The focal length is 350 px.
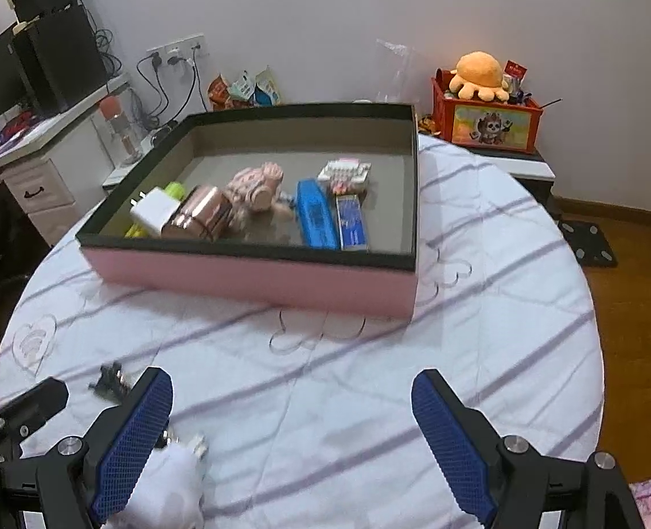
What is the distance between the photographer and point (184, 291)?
10.61 inches

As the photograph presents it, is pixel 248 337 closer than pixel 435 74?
Yes

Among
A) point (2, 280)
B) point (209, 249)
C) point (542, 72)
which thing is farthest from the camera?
point (2, 280)

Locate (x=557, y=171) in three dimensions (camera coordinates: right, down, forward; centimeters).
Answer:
(97.4, -39.4, 121.1)

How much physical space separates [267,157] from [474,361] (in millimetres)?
317

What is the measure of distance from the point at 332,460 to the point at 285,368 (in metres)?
0.068

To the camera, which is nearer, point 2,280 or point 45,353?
point 45,353

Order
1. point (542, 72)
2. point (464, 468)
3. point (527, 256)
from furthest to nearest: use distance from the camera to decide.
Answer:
point (542, 72) → point (527, 256) → point (464, 468)

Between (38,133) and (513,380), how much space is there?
125.6 centimetres

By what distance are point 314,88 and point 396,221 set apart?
3.353 ft

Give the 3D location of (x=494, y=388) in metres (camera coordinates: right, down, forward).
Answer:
(0.106, 0.074, 0.191)

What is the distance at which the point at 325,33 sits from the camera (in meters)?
0.987

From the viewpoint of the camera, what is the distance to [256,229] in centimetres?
31.3

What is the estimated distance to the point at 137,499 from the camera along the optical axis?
124 mm

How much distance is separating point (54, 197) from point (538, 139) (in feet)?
5.737

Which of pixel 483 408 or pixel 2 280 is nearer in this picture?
pixel 483 408

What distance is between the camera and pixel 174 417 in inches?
7.76

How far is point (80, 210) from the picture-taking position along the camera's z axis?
957 mm

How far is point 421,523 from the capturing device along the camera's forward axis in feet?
0.464

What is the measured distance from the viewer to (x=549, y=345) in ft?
0.669

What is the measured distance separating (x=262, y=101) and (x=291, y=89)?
160 mm

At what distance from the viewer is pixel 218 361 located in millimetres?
226

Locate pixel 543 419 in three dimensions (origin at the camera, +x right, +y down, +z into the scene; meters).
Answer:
(0.135, 0.090, 0.170)
